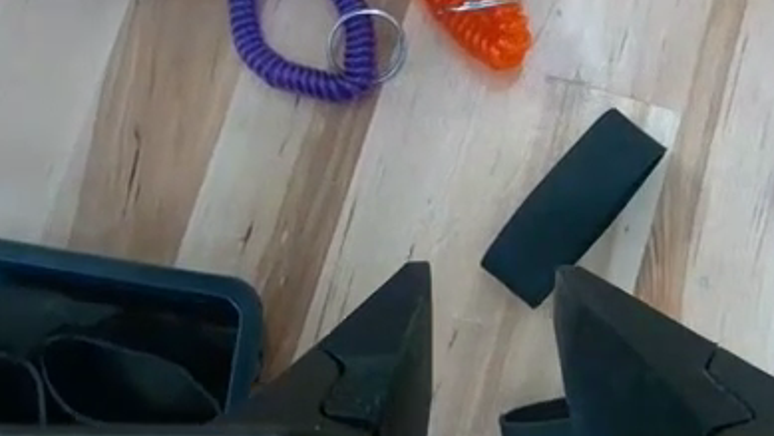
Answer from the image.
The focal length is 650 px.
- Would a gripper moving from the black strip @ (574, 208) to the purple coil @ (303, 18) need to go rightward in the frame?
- no
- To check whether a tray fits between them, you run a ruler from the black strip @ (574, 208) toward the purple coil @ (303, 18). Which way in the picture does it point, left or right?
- left
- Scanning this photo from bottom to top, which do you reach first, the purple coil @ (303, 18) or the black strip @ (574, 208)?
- the black strip
